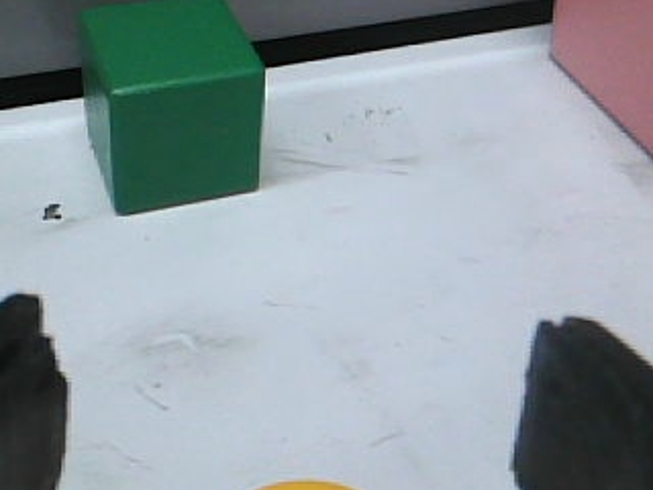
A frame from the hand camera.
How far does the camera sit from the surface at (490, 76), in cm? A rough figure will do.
About 39 centimetres from the camera.
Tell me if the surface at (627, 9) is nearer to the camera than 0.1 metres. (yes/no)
No
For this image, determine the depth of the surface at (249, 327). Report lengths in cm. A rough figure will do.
I'd estimate 29 centimetres.
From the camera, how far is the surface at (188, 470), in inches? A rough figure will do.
The depth is 10 inches.
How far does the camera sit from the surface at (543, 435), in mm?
The camera is 109 millimetres from the surface at (543, 435).
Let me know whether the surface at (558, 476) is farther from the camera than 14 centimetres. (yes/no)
No
